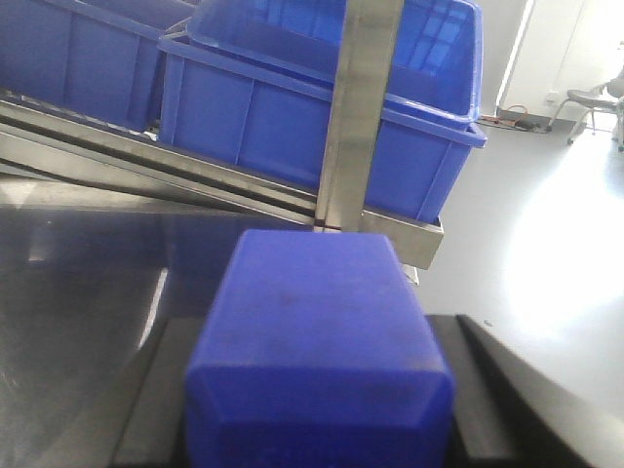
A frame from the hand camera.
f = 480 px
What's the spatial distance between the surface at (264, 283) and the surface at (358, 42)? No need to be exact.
Taking depth into account, the surface at (264, 283) and the surface at (358, 42) are 0.53 m apart.
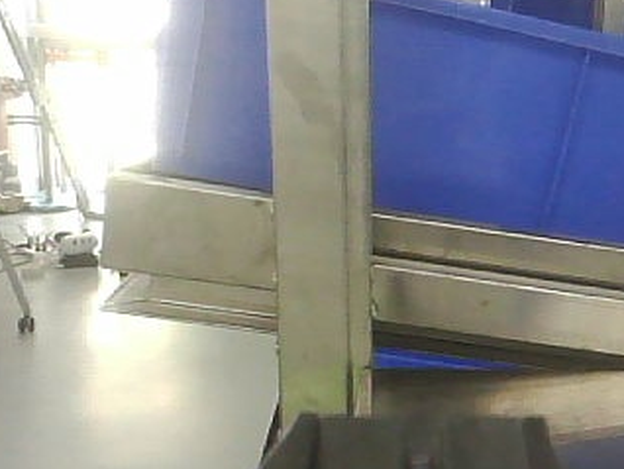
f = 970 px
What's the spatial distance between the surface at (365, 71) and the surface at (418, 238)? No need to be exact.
Taking depth into account, the surface at (365, 71) and the surface at (418, 238) are 0.13 m apart.
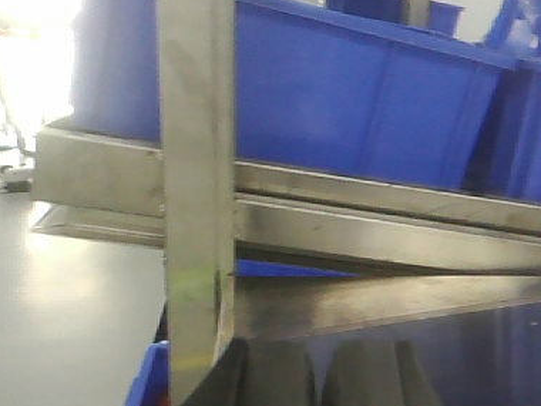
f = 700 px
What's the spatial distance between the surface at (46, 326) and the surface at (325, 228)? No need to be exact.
Taking depth into account, the surface at (46, 326) and the surface at (325, 228) are 1.64 m apart.
